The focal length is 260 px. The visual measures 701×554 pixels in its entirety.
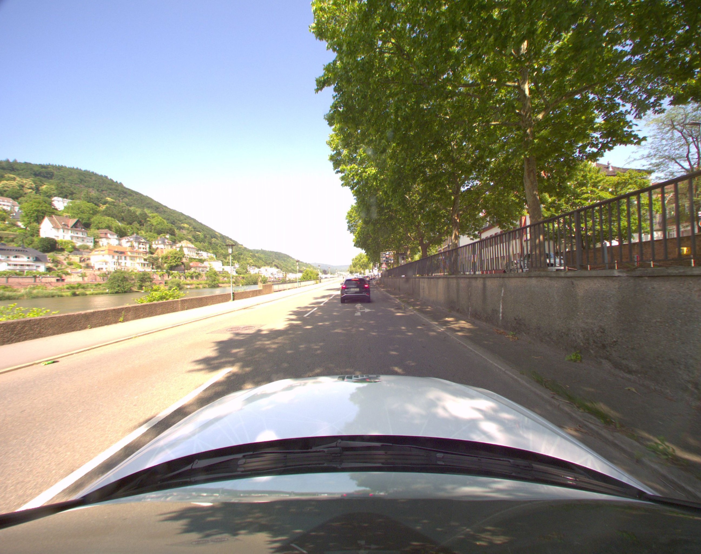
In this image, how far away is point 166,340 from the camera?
23.5ft

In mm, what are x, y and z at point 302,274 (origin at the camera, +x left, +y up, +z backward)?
(11486, 202, -56638)

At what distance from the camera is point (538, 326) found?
5.07m

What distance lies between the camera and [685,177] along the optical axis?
2.89 meters

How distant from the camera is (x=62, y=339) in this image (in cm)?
765

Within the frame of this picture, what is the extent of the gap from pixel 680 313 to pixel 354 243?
3687 cm

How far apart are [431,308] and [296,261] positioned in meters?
32.0

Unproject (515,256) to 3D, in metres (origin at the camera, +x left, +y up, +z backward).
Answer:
(-3.66, 0.42, -5.99)

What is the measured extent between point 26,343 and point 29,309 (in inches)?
104

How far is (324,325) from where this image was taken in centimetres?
835

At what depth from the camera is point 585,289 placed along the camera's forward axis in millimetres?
4042

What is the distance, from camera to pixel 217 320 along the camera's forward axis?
34.8 ft

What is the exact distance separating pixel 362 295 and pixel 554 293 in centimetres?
1080

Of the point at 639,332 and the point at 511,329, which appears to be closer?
the point at 639,332

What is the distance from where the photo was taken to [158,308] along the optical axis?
12663 mm

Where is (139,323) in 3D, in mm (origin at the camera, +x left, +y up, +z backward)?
(8291, -1839, -10064)

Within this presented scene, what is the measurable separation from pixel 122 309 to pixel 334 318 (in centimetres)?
886

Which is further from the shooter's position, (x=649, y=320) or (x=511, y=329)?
(x=511, y=329)

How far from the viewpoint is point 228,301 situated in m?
18.9

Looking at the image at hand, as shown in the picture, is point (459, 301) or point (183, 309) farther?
point (183, 309)

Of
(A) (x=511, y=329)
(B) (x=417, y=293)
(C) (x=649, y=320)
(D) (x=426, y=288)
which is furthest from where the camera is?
(B) (x=417, y=293)

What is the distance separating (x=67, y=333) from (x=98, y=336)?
1.68 m

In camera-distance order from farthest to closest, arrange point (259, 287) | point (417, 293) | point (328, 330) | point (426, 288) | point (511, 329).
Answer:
point (259, 287)
point (417, 293)
point (426, 288)
point (328, 330)
point (511, 329)
